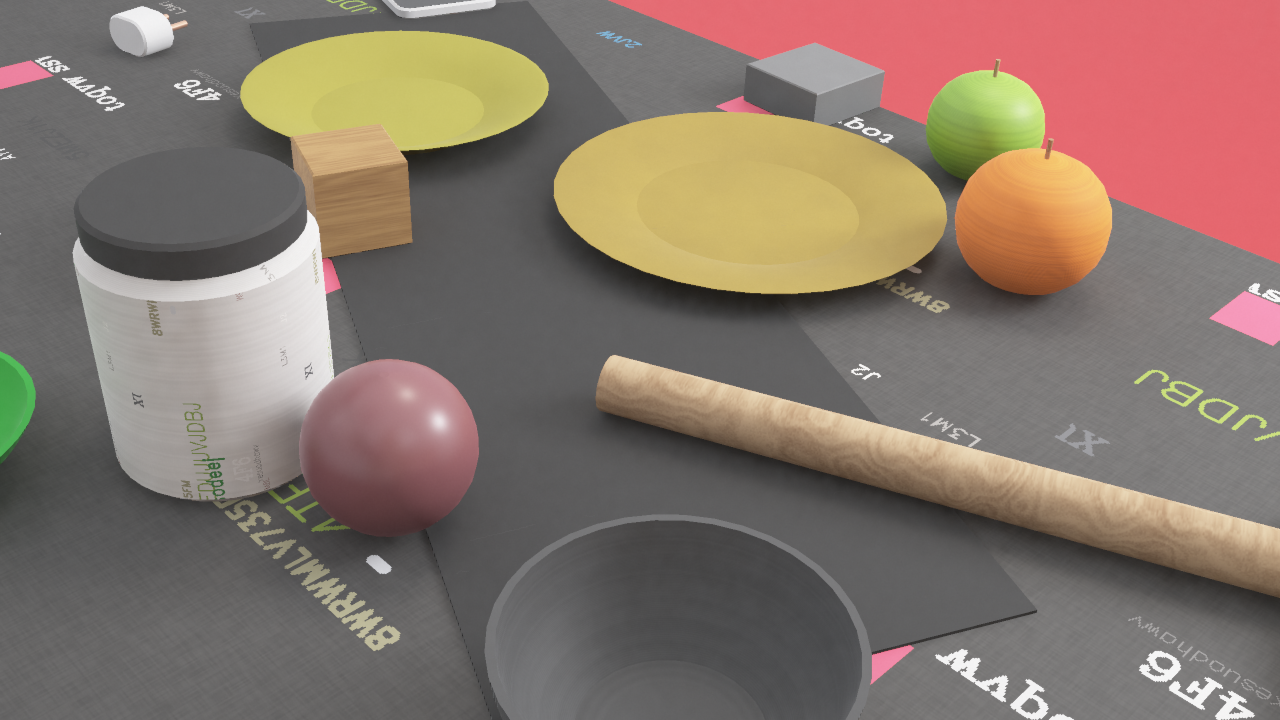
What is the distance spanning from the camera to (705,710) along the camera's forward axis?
449 millimetres

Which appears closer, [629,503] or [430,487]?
[430,487]

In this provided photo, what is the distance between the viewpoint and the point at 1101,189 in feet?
2.178

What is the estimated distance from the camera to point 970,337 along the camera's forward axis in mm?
658

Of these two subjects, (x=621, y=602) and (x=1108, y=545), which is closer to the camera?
(x=621, y=602)

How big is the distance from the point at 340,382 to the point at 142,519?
4.06 inches

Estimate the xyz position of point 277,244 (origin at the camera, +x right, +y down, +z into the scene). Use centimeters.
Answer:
(-13.1, -4.2, 49.0)

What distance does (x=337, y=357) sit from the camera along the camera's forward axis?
62.1 cm

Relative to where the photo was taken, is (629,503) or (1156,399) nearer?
(629,503)

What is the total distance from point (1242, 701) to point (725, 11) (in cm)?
293.7

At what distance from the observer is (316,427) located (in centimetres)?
48.8

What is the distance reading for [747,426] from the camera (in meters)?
0.556

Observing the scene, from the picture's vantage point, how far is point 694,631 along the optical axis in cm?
46.8

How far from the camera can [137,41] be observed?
2.936 feet

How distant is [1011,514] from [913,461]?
4.3cm

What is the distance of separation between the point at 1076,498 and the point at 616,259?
0.258 meters

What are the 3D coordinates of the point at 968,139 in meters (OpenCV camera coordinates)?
(0.185, -0.124, 0.763)
